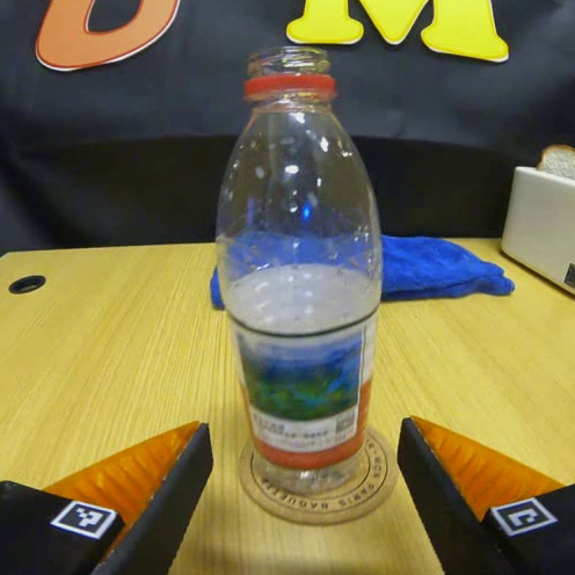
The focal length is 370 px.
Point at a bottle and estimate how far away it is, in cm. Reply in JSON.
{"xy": [295, 212], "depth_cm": 10.5}
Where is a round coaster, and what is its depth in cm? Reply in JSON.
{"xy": [336, 506], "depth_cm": 15.0}
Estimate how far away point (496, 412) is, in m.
0.211
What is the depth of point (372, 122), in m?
0.439
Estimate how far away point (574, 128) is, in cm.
45.4
